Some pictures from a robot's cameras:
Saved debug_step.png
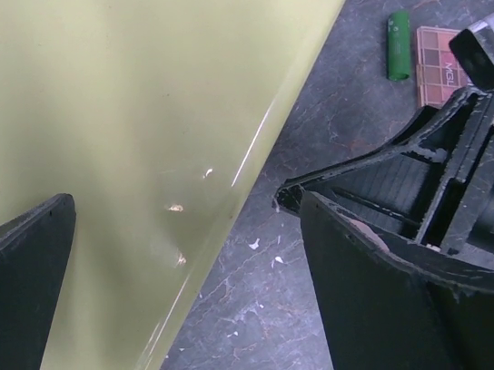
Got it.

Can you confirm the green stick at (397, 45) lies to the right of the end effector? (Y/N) Y
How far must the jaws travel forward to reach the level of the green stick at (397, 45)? 9.5 in
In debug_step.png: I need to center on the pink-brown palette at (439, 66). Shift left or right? Right
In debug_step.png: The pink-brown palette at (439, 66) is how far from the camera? 15.3 in
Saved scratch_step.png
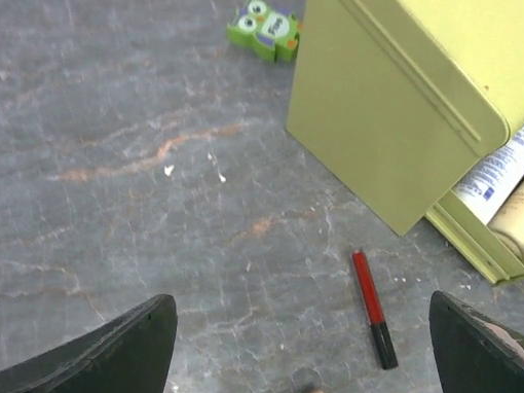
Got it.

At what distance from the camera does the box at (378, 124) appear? 12.4 in
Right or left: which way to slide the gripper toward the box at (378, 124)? Right
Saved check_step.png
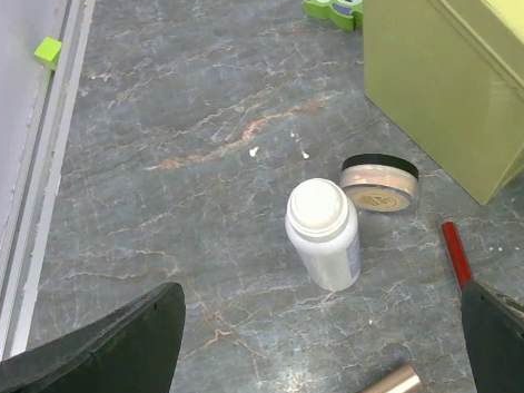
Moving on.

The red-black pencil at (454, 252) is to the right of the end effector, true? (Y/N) Y
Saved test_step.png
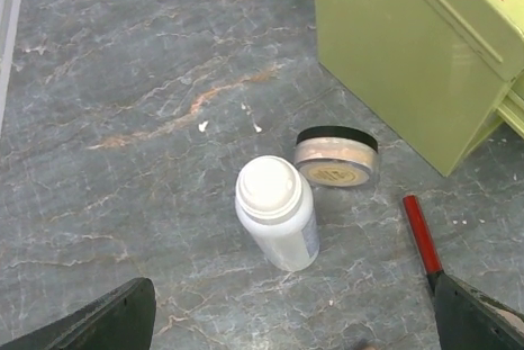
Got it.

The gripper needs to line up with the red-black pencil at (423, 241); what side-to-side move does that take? Right by 3.8 in
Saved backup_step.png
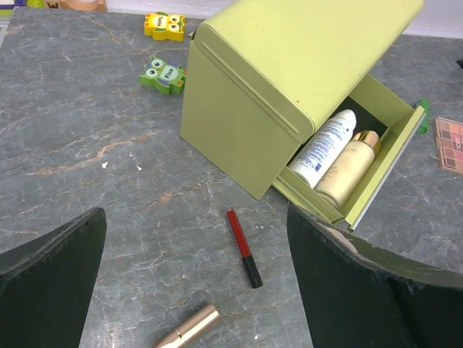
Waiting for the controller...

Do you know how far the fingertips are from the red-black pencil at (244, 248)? 10.1 in
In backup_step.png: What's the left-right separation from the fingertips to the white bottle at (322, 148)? Right by 6.5 in
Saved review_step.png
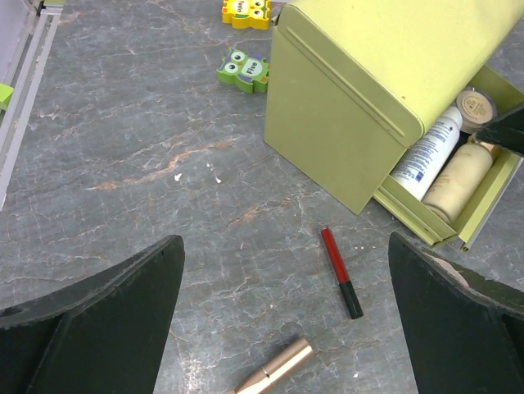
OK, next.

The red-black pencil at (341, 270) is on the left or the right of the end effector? Right
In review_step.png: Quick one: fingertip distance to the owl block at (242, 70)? 14.9 in
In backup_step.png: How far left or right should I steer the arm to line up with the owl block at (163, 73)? Left by 2.1 in
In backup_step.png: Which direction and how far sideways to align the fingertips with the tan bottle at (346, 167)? Right by 7.8 in
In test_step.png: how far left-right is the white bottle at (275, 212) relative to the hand Left by 0.4 in
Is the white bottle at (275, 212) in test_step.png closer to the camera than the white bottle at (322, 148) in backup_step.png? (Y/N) Y
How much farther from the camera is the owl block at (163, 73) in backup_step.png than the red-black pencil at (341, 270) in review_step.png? 4.5 in
